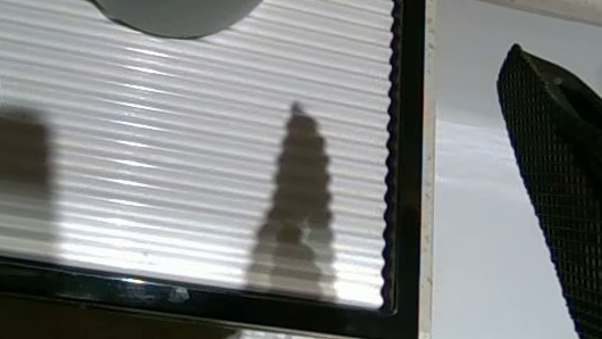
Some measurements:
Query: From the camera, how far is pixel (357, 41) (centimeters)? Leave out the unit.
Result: 21.2
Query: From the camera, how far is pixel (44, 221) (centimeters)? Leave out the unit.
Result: 16.9
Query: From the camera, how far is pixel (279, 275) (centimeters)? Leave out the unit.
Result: 18.8
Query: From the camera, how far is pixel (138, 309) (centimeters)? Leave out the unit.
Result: 17.4
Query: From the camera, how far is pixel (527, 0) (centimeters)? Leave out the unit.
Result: 33.0
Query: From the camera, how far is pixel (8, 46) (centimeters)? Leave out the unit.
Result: 17.5
